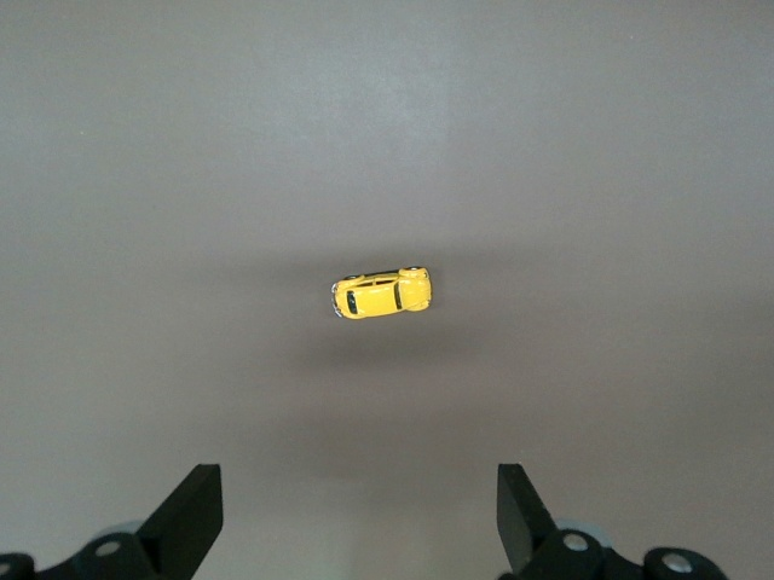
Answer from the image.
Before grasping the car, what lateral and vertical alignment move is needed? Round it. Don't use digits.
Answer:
right by one centimetre, up by four centimetres
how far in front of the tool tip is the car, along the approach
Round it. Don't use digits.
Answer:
thirty-four centimetres
